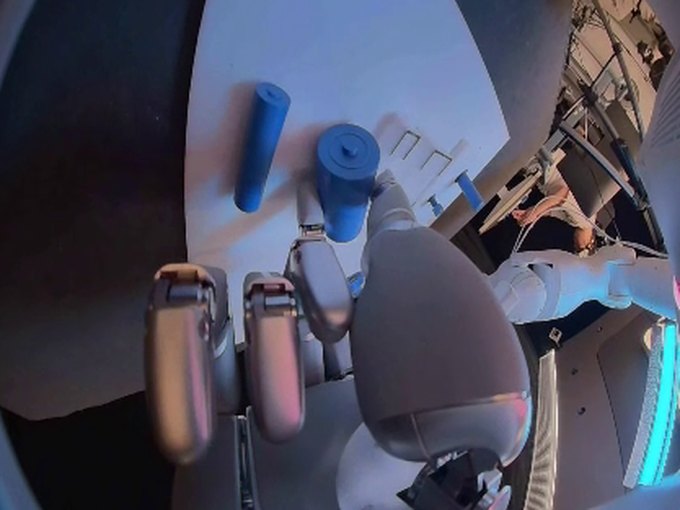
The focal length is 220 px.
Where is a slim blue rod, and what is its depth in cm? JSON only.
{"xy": [260, 149], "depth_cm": 8.0}
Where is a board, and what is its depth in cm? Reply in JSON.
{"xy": [331, 5], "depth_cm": 6.4}
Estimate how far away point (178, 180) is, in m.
0.082
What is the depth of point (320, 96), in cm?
9.4
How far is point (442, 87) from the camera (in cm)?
13.0
